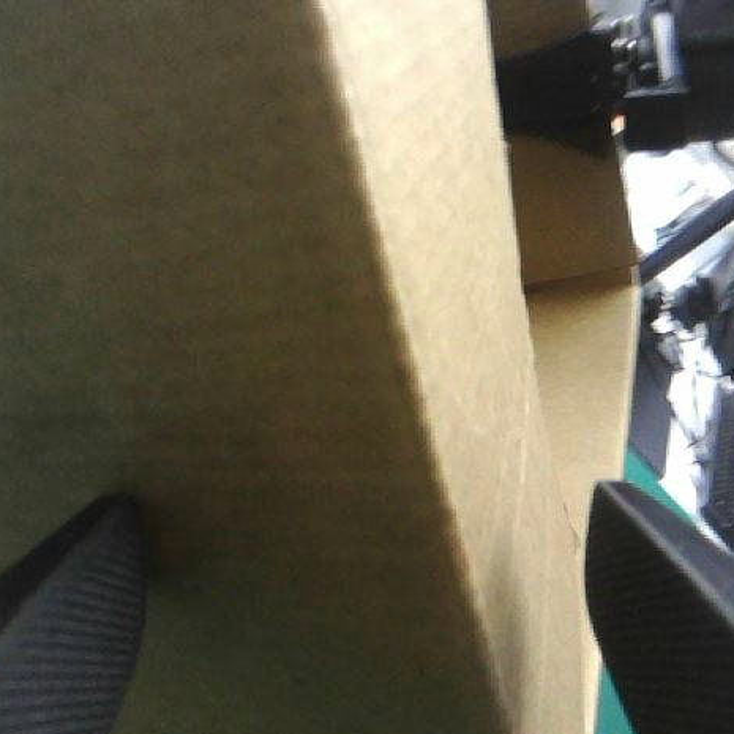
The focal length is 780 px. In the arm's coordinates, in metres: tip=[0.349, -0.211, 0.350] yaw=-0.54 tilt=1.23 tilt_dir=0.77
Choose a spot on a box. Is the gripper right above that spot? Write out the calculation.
Box: at (253, 316)
Spot straight below the gripper: (366, 544)
Offset right in the image ≈ -0.035 m
Offset up in the image ≈ 0.009 m
Image right, in the arm's axes = (cos(yaw), sin(yaw)) = (cos(-0.54), sin(-0.54)) = (0.858, -0.514)
Image up, in the arm's axes = (-sin(yaw), cos(yaw)) = (0.514, 0.858)
Move = offset right × image right + offset up × image up = -0.035 × (0.858, -0.514) + 0.009 × (0.514, 0.858) = (-0.025, 0.026) m
New position = tip + move = (0.349, -0.211) + (-0.025, 0.026) = (0.324, -0.185) m
Distance to move = √((-0.025)² + 0.026²) = 0.036 m
Lined up (within 0.02 m)? 0.036 ≥ 0.02, so no
